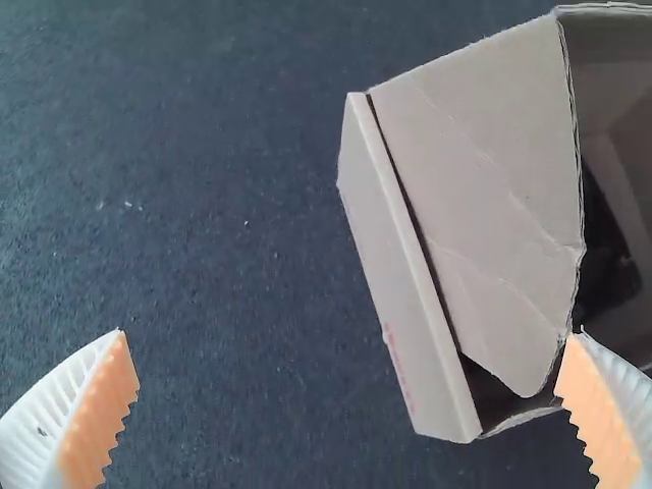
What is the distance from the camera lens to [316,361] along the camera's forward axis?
252mm

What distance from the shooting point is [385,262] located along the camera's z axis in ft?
0.717

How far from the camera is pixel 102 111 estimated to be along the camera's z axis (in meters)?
0.281

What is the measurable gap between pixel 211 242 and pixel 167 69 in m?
0.111

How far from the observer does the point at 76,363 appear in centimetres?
10.8

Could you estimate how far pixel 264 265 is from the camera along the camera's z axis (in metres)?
0.263

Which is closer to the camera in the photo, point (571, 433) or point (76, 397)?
point (76, 397)

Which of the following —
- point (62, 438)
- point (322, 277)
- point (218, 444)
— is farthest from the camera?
point (322, 277)

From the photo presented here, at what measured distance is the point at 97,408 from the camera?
10.1cm

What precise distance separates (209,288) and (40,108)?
16.2 cm

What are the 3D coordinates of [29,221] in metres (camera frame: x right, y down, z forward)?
(-0.176, -0.018, 0.259)

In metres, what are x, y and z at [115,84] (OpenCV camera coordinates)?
(-0.137, -0.099, 0.287)

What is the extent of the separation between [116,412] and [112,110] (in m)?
0.222

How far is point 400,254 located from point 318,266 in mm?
80

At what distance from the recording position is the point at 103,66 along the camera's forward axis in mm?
290

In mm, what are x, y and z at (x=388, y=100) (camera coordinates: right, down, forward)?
(13, -53, 187)

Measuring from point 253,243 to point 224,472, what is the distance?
11.0 cm

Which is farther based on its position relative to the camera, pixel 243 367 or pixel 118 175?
pixel 118 175

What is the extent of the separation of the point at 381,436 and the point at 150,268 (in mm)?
135

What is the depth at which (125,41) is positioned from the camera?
0.973 ft

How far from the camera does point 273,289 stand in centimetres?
26.0

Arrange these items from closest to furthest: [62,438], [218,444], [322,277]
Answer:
1. [62,438]
2. [218,444]
3. [322,277]

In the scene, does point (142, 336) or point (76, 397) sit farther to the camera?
point (142, 336)
